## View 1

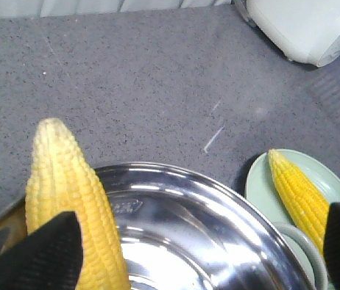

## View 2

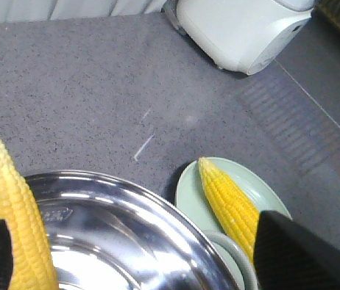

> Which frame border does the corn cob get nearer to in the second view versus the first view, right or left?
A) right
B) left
B
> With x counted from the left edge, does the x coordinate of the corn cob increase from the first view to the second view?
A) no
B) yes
A
